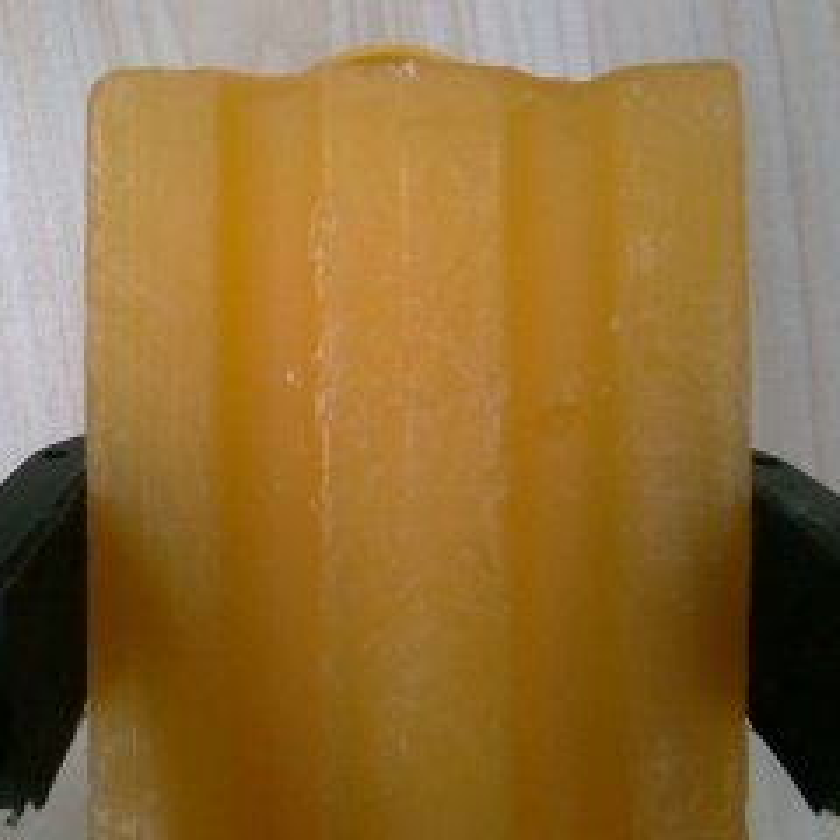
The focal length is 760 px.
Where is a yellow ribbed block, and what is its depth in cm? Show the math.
Pixel: (414, 439)
Endpoints: (89, 444), (747, 444)
Size in pixels = 747 - 89 = 658 px
True size ~ 6.7 cm
Distance from the camera = focal length * true size / size in pixels = 760 * 6.7 / 658 = 7.7 cm
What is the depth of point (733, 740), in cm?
7.6
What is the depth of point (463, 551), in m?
0.076
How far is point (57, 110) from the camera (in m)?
0.164
